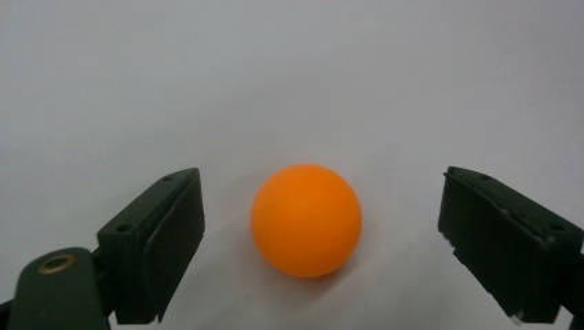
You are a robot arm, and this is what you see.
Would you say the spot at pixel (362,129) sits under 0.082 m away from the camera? no
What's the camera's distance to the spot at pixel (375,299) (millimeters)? 116
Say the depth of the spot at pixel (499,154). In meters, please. 0.160
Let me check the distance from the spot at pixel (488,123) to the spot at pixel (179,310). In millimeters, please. 183
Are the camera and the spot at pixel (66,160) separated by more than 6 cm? yes
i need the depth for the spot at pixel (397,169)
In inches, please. 5.8
